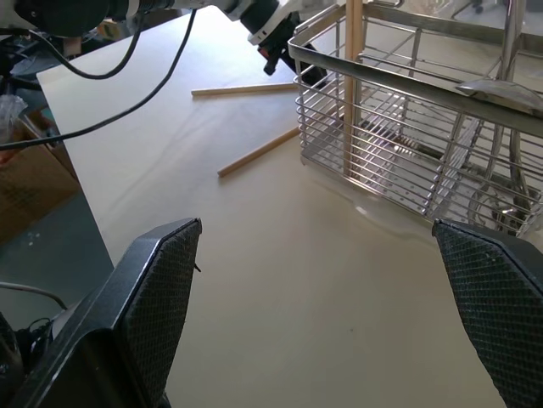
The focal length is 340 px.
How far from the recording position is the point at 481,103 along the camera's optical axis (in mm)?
179

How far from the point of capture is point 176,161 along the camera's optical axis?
1.331 ft

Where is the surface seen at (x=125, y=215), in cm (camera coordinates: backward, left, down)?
(-36.0, 15.3, 1.3)

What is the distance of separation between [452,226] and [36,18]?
1.095 feet

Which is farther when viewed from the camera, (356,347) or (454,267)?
(356,347)

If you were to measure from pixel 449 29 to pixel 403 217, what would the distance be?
0.15m

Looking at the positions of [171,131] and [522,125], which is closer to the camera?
[522,125]

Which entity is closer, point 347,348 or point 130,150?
point 347,348

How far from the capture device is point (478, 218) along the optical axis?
0.894 ft

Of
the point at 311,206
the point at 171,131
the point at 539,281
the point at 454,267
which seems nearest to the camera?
the point at 539,281

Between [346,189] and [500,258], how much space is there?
0.27 m

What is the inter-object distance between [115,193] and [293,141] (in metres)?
0.22

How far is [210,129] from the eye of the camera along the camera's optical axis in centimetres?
43.9

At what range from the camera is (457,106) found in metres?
0.19

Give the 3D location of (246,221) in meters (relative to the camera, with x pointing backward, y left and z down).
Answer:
(-0.333, 0.020, 0.018)

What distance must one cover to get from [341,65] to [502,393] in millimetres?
198

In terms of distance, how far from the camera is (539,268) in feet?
0.22

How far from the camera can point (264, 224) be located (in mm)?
327

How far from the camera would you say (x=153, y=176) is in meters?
0.40

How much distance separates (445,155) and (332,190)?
0.407ft

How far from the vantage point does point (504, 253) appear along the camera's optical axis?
7.2 cm

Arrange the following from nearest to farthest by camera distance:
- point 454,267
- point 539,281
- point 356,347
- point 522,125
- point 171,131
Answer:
point 539,281, point 454,267, point 522,125, point 356,347, point 171,131

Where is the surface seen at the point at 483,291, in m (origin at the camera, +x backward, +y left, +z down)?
(-0.077, -0.051, 0.021)
